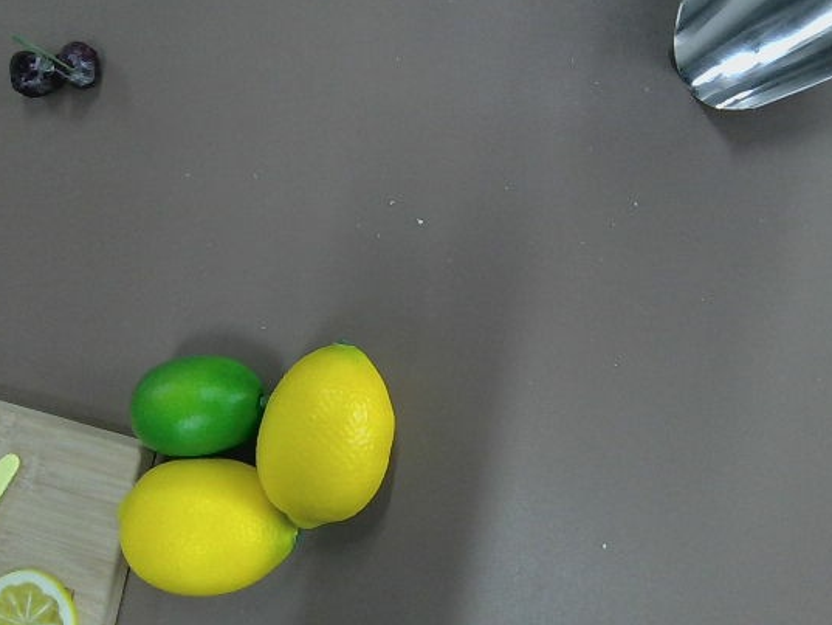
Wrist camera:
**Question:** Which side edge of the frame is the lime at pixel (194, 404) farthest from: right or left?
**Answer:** Right.

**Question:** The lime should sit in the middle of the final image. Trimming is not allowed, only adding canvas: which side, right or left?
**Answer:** Left.

